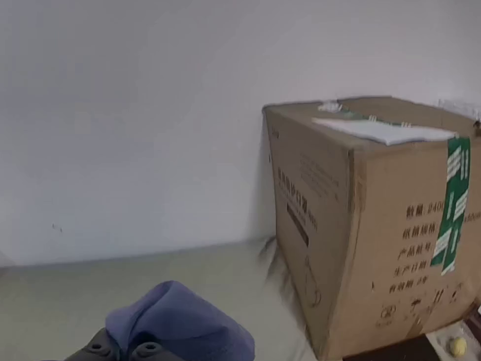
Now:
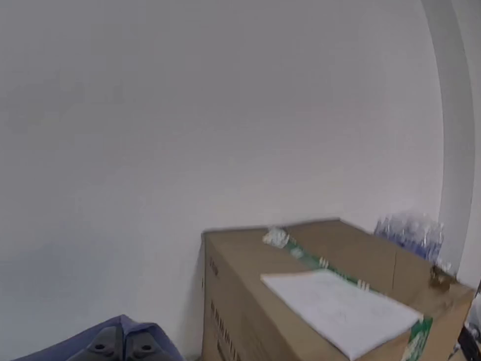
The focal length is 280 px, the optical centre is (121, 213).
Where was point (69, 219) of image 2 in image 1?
[143, 107]
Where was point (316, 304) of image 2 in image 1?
[359, 126]
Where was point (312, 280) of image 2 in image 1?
[360, 123]
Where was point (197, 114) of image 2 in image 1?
[239, 4]
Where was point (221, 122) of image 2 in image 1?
[261, 9]
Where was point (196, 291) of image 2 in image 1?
[265, 166]
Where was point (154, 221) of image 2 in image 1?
[218, 99]
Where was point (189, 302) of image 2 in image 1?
[260, 177]
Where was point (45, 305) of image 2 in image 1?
[129, 191]
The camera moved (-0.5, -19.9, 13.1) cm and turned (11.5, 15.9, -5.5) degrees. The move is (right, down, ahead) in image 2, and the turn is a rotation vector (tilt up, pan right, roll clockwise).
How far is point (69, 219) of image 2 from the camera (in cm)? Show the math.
In image 1: (143, 107)
Lens distortion: too large to triangulate
Estimated depth: about 85.2 cm
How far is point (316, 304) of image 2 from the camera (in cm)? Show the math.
In image 1: (359, 126)
Lens distortion: too large to triangulate
Estimated depth: about 41.0 cm
